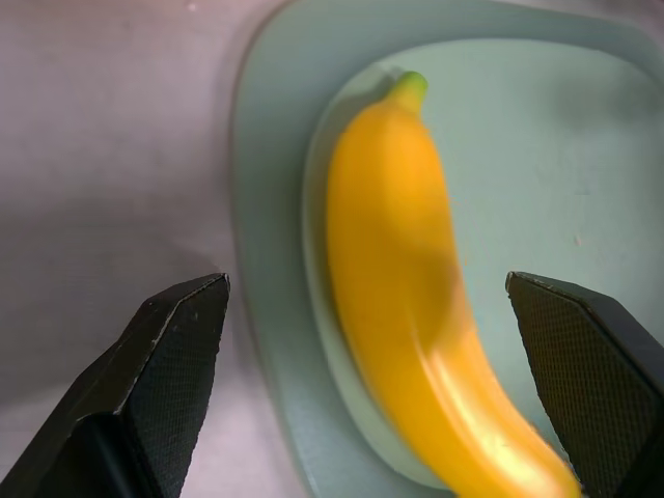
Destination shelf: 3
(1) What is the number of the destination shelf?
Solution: The destination shelf is number 3.
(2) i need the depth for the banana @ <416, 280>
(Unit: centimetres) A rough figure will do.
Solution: 10 centimeters.
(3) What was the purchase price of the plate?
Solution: The purchase price of the plate cannot be determined from the photo.
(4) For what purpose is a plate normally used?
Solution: A plate is normally used for holding or serving food.
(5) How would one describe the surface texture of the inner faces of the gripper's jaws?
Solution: The inner faces of the gripper's jaws have a fine, mesh-like texture.
